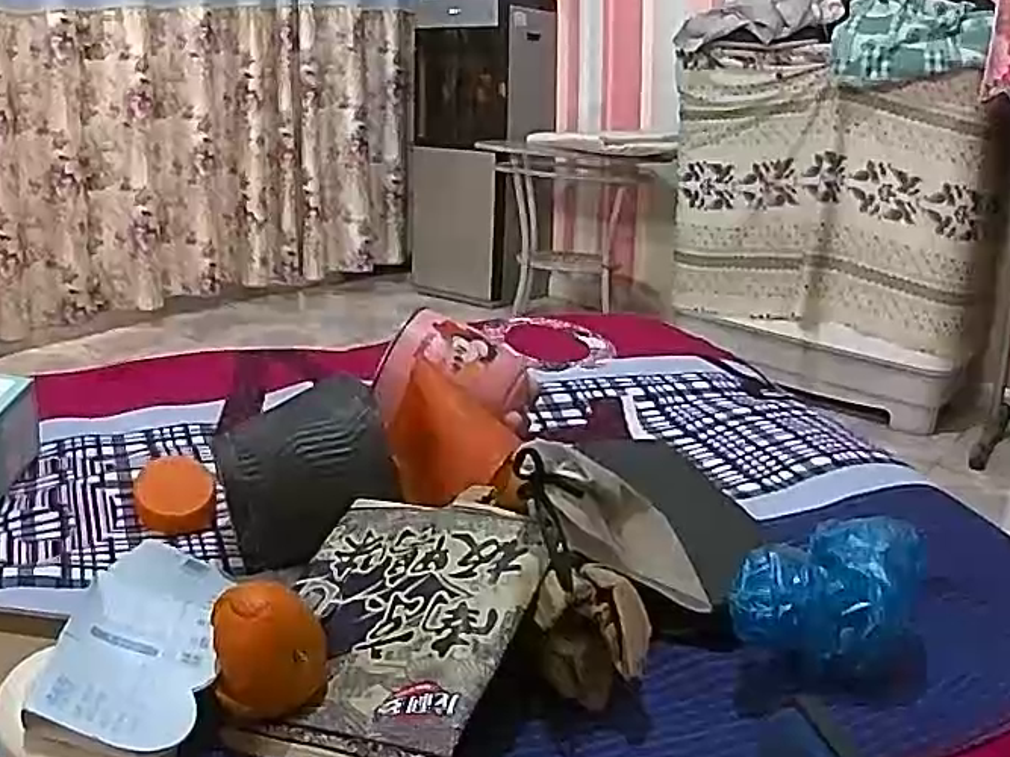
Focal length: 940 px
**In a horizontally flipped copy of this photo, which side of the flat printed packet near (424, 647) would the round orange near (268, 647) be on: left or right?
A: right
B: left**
A

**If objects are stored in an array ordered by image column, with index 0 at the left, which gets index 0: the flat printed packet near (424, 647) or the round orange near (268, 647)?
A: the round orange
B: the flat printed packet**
A

